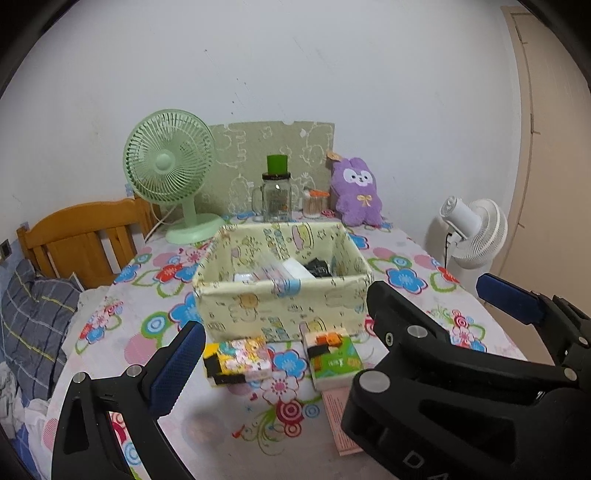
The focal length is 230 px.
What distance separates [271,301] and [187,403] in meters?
0.153

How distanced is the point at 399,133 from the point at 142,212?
0.876 m

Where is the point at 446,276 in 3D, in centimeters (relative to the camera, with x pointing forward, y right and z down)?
(39.8, 30.8, 3.7)

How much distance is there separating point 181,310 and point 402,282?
1.246ft

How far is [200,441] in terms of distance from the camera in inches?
6.01

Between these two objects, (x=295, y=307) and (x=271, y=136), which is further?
(x=271, y=136)

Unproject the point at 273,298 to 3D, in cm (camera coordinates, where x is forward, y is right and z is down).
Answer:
(23.0, -2.5, 4.1)

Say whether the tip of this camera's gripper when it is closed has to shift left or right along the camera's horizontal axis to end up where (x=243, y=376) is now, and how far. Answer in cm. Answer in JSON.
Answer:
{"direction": "left", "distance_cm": 5.7}

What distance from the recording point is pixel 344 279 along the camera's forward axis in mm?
228

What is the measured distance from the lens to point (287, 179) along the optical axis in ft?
1.760

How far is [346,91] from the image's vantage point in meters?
0.544

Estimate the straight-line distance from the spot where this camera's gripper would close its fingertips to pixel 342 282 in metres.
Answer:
0.108

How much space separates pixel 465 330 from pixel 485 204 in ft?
2.176

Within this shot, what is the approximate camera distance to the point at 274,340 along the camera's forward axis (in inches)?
10.46

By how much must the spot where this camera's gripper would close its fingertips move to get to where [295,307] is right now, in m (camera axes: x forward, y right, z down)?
(0.111, -0.003, 0.019)

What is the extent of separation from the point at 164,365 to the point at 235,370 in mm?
157

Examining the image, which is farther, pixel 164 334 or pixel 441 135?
pixel 441 135

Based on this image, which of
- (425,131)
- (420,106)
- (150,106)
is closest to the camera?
(150,106)

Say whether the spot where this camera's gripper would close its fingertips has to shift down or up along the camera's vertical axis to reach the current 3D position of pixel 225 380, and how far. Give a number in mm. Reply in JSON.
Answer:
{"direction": "down", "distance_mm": 95}

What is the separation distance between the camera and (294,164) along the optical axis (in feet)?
2.122

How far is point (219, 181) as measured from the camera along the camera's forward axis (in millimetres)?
633

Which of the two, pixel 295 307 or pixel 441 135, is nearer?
pixel 295 307

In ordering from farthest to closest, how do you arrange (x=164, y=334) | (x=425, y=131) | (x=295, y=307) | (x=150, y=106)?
(x=425, y=131) → (x=150, y=106) → (x=164, y=334) → (x=295, y=307)

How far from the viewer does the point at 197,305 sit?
8.89 inches

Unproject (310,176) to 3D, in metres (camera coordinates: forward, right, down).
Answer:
(0.672, 0.039, -0.253)

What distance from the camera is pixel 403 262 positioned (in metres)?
0.444

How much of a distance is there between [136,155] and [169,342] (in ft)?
1.252
